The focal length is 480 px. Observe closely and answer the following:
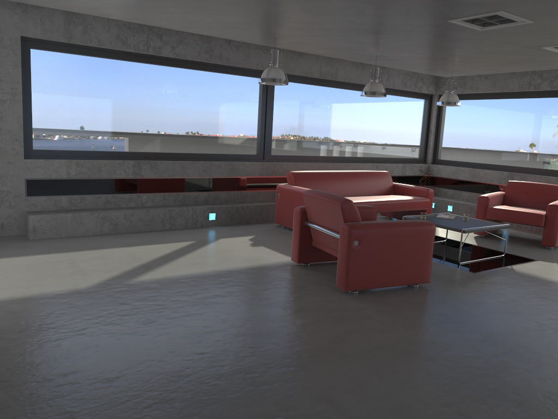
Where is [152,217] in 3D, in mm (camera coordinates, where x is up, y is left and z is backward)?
(-120, 1794, -6842)

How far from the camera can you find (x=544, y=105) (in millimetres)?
8688

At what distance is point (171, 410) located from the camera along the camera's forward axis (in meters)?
2.54

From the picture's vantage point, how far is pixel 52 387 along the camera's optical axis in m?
2.70

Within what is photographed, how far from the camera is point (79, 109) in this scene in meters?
6.51

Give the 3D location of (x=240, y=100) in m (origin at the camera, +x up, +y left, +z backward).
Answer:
(1.78, 0.63, -7.86)

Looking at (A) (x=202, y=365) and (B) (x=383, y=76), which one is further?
(B) (x=383, y=76)

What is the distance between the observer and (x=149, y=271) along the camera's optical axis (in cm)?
492

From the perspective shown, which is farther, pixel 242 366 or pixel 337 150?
pixel 337 150

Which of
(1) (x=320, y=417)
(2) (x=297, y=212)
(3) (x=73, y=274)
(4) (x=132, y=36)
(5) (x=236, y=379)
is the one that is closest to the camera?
(1) (x=320, y=417)

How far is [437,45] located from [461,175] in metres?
4.54

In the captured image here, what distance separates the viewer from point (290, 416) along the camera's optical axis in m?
2.54

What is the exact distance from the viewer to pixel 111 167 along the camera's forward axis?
22.0ft

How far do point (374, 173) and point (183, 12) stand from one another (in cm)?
469

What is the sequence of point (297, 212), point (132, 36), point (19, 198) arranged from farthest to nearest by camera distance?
point (132, 36), point (19, 198), point (297, 212)

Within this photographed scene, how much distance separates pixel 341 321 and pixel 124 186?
4200 millimetres

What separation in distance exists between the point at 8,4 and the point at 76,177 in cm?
219

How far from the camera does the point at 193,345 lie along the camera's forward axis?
331cm

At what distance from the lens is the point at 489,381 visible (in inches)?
119

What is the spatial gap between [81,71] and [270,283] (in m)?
4.00

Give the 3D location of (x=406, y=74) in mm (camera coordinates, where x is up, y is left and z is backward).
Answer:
(2718, -2564, -9738)

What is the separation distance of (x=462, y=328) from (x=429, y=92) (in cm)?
741

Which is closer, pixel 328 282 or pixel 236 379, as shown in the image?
pixel 236 379
